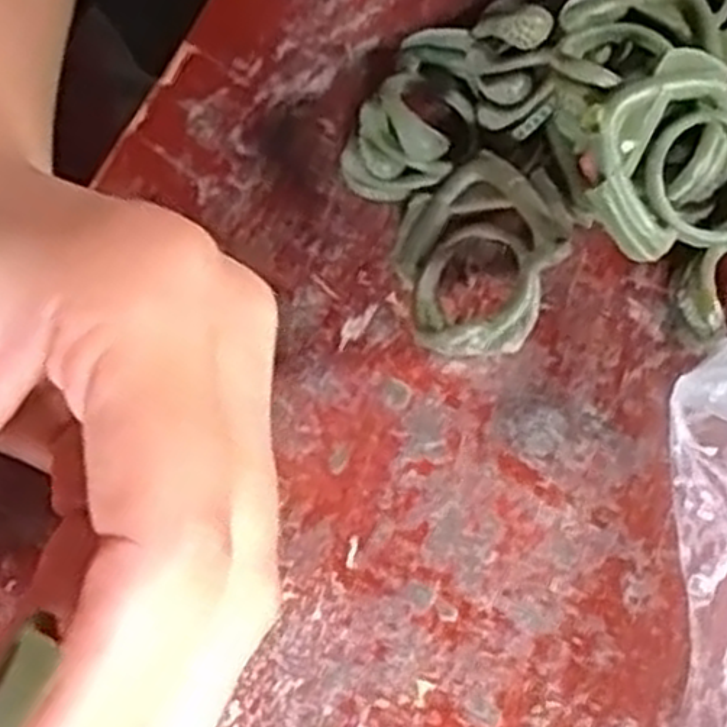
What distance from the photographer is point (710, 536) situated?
0.610 feet

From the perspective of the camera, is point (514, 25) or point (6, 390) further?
point (514, 25)

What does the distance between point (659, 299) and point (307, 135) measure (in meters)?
0.080

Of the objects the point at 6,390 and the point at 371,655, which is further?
the point at 371,655

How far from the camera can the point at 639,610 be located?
0.617 ft

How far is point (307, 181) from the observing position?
21.3cm

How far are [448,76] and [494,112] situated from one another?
1.7 centimetres

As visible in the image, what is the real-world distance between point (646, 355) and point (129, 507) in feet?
0.360

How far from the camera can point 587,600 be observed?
0.620 feet

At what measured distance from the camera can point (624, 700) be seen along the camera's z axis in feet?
0.604

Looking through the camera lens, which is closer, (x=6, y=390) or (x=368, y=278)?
(x=6, y=390)

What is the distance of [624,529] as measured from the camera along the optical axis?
191 millimetres

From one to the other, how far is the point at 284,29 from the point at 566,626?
0.135 metres

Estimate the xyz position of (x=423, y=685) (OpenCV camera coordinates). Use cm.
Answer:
(1.1, 5.8, 18.8)

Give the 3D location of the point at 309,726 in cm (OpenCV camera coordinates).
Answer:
(-0.9, 6.5, 18.8)

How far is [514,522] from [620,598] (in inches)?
0.94

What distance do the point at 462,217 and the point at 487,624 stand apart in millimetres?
76

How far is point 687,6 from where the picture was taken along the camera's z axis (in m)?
0.189

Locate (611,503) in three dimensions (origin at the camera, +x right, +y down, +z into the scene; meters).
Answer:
(0.047, 0.026, 0.192)

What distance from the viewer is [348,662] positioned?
19.0 centimetres

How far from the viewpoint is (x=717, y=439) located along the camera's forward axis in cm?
18.4
